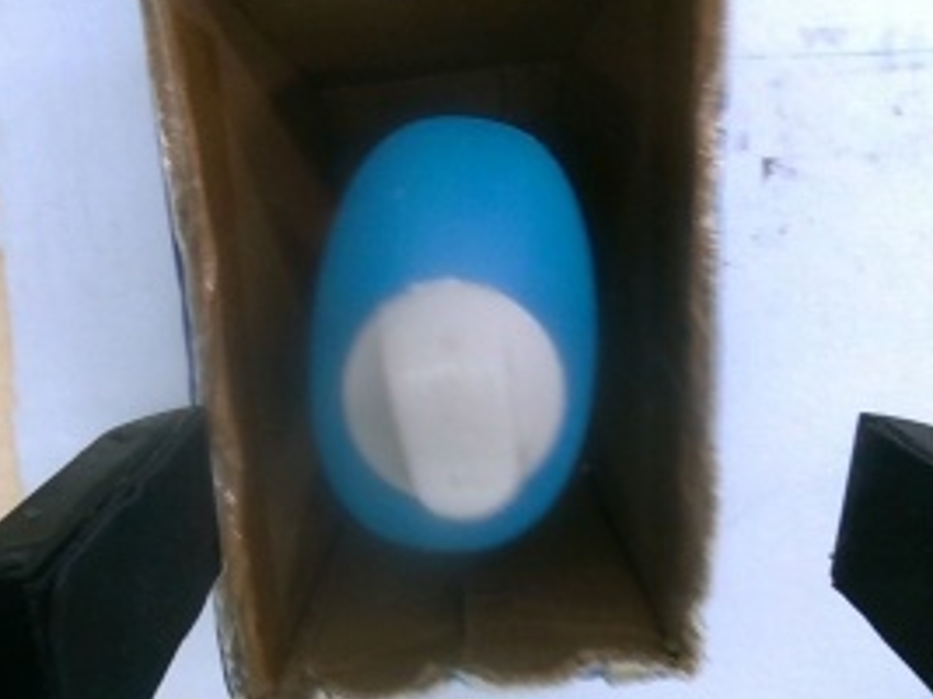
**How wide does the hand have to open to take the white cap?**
3.3 cm.

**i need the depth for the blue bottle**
10.6 cm.

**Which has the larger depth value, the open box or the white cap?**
The open box.

